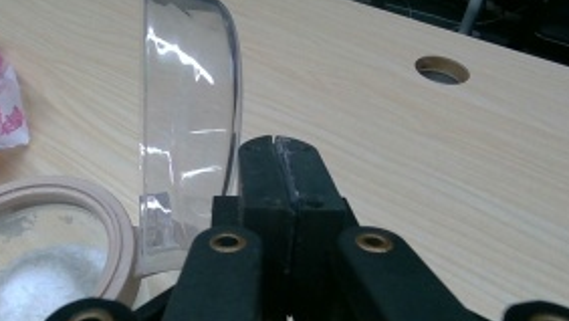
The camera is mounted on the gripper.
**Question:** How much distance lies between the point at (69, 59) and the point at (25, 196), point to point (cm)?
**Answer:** About 27.4 cm.

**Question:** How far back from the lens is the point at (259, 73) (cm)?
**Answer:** I'd estimate 40.4 cm.

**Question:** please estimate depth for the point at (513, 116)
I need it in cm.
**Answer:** That's 38.8 cm.

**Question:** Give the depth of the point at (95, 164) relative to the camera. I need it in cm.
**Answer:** It's roughly 30.5 cm from the lens.

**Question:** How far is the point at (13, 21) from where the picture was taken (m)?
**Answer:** It's about 0.441 m away.

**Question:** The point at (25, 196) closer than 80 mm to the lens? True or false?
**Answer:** false

